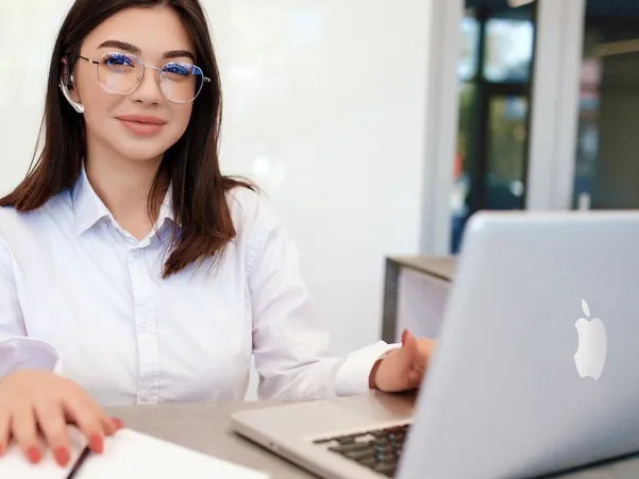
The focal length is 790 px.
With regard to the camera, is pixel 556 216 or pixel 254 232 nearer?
pixel 556 216

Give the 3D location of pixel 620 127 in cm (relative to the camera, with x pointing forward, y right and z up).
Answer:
(486, 181, 67)

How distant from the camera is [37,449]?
0.77m

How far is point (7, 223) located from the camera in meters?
1.42

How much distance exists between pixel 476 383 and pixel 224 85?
2.76 m

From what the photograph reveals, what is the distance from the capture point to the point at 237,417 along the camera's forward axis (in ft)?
3.01

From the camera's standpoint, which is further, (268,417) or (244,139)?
(244,139)

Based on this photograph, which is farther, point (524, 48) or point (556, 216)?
point (524, 48)

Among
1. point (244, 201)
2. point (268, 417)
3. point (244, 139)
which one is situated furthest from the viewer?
point (244, 139)

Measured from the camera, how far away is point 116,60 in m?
1.36

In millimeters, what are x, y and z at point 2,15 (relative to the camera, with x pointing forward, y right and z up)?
(2949, -1202, 852)

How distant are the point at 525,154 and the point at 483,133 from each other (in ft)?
1.11

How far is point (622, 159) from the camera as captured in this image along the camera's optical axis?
4803 mm

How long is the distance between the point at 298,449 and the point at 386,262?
2.06 meters

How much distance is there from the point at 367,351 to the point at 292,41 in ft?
7.72

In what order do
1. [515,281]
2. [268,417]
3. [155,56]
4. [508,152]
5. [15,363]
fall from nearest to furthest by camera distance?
1. [515,281]
2. [268,417]
3. [15,363]
4. [155,56]
5. [508,152]

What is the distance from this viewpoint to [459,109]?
3.74 meters

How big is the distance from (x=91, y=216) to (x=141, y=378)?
1.02 feet

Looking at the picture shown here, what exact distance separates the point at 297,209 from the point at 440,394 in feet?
9.13

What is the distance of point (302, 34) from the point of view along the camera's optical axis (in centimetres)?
335

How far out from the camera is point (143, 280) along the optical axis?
1.44 m

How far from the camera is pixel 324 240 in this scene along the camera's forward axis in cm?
347

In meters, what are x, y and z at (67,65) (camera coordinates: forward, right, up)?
(1.45, -0.47, 0.33)
